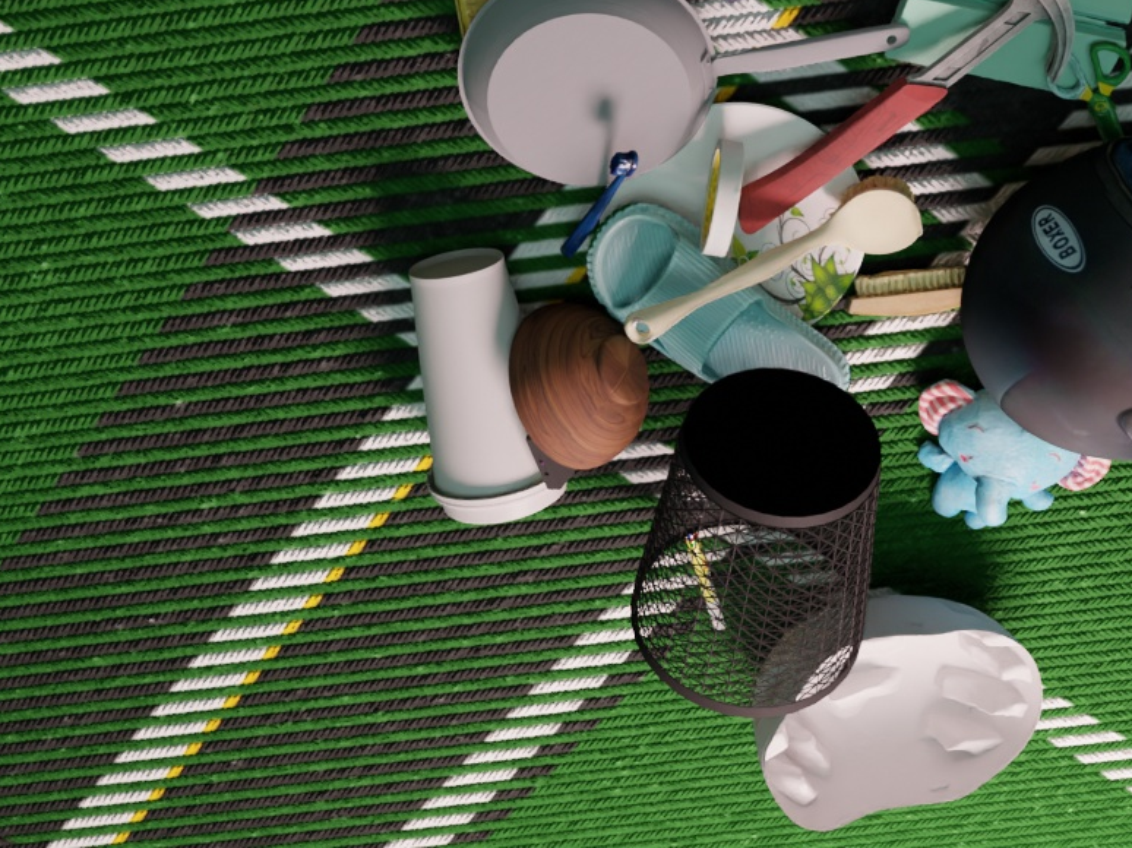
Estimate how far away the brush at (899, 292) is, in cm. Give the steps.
Edge pixels: (851, 299), (961, 290)
Real span across the view ≈ 9.8 cm
Apparent span = √((961 - 851)² + (299 - 290)²) = 110 px
Focal length ≈ 1340 px
Depth = focal length · real span / apparent span = 1340 · 9.8 / 110 = 119.4 cm
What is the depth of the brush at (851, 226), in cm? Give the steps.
Edge pixels: (626, 318), (919, 209)
Real span across the view ≈ 25.3 cm
Apparent span = √((919 - 626)² + (318 - 209)²) = 313 px
Depth = focal length · real span / apparent span = 1340 · 25.3 / 313 = 108.3 cm
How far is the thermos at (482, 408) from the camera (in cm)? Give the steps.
Edge pixels: (434, 255), (517, 521)
Real span across the view ≈ 24.5 cm
Apparent span = √((517 - 434)² + (521 - 255)²) = 279 px
Depth = focal length · real span / apparent span = 1340 · 24.5 / 279 = 117.7 cm
